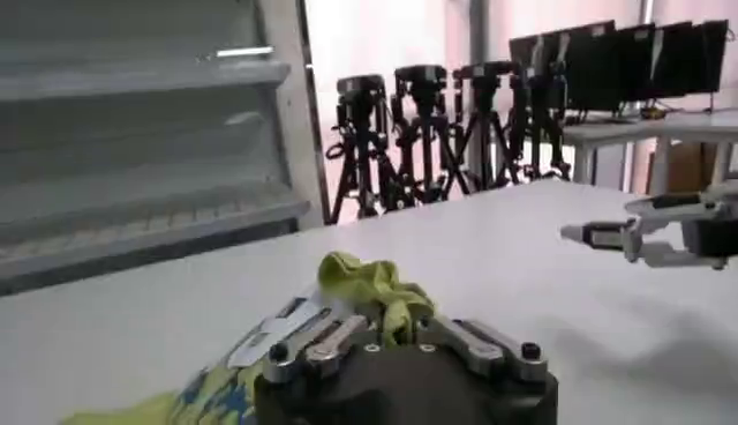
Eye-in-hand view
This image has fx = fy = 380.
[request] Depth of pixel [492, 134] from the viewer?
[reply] 1.508 m.
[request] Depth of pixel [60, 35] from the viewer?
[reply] 1.056 m.
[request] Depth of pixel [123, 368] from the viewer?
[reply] 0.326 m.
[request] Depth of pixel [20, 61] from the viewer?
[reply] 1.032 m.
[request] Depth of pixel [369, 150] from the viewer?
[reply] 1.240 m.
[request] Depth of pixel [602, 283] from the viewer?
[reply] 0.394 m.
